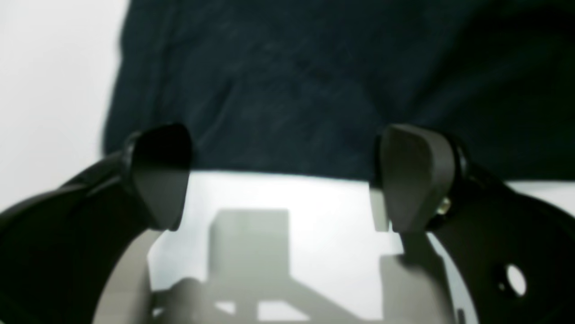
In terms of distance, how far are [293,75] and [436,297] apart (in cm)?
11.8

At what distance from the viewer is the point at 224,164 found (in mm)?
111

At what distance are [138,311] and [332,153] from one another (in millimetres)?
106

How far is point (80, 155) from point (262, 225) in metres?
0.090

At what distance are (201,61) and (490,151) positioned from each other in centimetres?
14.7

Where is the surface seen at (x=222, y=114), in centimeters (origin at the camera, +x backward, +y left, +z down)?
(-11.7, 3.3, -2.4)

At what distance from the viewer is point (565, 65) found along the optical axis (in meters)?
0.118

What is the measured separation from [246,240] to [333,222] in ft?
0.126

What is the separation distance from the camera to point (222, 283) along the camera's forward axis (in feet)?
0.338

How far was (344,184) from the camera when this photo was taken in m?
0.109

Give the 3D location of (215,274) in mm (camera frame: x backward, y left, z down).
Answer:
(-104, 33, 47)

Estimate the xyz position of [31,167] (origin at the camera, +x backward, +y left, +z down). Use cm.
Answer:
(-10.9, 11.8, 0.1)

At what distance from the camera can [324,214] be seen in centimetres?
10.7

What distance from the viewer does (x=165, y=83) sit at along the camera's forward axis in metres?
0.120

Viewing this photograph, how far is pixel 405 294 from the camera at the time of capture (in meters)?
0.101

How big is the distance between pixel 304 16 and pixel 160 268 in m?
0.139

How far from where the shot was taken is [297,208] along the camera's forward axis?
0.353ft

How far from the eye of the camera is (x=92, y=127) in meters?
0.114
